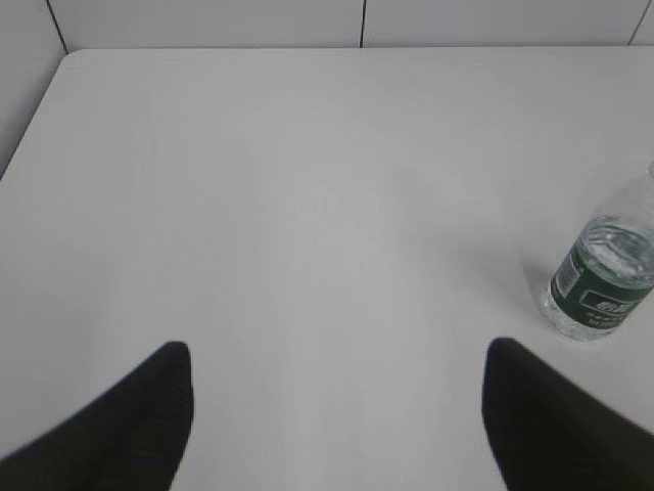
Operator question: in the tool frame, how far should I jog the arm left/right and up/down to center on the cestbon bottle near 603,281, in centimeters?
18.7 centimetres to the right and 8.5 centimetres down.
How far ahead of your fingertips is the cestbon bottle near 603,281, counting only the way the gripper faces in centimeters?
21.7 centimetres.
